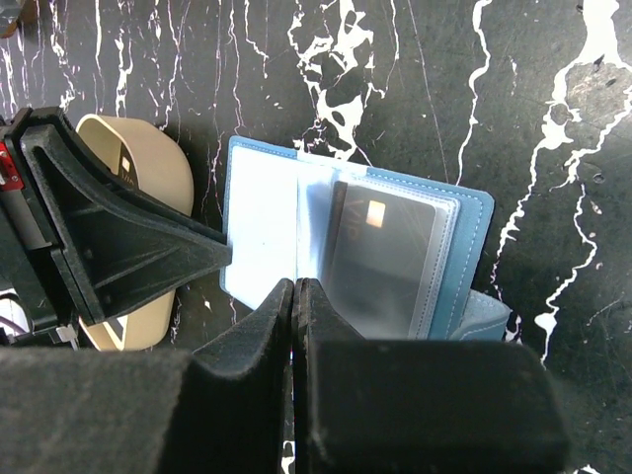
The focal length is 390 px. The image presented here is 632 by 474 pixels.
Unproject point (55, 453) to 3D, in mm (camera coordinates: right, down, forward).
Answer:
(-19, 15, 28)

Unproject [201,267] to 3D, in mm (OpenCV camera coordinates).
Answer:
(-69, 16, 234)

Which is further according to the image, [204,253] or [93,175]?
[204,253]

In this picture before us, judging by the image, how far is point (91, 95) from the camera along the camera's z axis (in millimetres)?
349

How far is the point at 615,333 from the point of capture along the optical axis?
134 millimetres

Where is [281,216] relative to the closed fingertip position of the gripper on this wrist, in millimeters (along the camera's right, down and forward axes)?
(-11, -30, 64)

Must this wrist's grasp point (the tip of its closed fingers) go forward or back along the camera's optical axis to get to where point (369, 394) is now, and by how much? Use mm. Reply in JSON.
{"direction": "back", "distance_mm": 114}

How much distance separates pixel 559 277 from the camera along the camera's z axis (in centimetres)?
14.2

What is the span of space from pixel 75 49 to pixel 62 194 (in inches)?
10.24

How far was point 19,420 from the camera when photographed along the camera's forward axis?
0.029 meters

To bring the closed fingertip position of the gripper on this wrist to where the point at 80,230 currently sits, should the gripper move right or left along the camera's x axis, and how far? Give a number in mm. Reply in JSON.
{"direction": "left", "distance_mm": 107}

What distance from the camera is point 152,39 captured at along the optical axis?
27.6 cm

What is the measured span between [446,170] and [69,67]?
381 millimetres

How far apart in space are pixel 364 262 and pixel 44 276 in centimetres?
15.0

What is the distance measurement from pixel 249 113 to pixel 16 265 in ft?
0.456

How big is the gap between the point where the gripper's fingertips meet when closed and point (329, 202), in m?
0.057

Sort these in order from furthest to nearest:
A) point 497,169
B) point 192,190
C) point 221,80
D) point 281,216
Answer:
point 192,190 > point 221,80 > point 281,216 > point 497,169

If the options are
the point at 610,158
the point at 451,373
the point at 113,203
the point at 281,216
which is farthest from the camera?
the point at 281,216

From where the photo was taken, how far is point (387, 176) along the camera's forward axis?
0.175 m

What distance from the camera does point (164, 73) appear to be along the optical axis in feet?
0.897

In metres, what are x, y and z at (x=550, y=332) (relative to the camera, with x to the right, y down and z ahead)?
(0.089, 0.035, 0.147)

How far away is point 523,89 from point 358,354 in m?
0.141

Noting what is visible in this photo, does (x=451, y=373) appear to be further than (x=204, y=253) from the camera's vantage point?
No

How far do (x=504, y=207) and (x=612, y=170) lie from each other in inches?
1.41

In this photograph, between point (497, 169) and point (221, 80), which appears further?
point (221, 80)

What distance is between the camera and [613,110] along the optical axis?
0.409 feet

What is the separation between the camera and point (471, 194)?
0.504 ft
